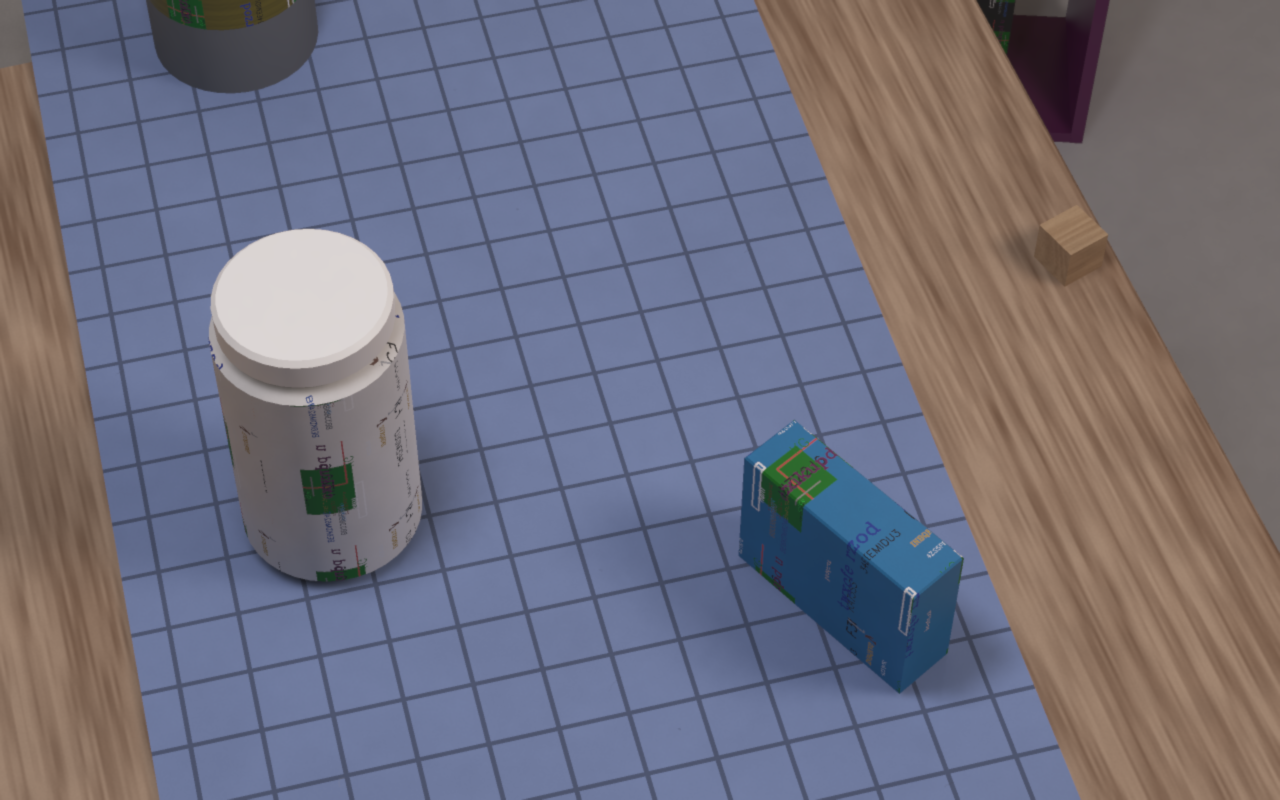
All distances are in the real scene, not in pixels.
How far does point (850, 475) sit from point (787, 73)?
290mm

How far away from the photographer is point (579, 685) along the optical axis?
1.049 meters

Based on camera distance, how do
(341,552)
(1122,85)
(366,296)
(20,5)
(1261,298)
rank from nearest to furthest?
(366,296) < (341,552) < (20,5) < (1261,298) < (1122,85)

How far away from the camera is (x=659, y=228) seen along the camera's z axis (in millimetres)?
1193

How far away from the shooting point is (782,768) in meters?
1.027

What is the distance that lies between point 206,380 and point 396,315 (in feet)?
0.542

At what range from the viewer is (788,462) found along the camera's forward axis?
1032mm

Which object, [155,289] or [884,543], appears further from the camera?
[155,289]

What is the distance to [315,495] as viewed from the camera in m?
1.025

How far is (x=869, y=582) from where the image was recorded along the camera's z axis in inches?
39.89

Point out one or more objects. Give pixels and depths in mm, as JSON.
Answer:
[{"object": "cube", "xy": [1070, 245], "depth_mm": 1164}, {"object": "box", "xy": [848, 555], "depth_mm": 1014}]

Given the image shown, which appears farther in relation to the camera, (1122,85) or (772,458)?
(1122,85)

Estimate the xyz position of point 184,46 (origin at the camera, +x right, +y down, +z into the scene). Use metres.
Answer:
(-0.205, -0.159, 1.225)

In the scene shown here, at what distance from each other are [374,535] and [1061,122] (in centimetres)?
155.8

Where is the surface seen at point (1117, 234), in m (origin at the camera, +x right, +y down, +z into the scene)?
(0.427, -0.148, 2.435)

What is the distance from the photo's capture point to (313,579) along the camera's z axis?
1070 mm

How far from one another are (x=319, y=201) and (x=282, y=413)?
0.235 m

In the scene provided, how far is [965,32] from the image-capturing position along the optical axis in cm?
127.3
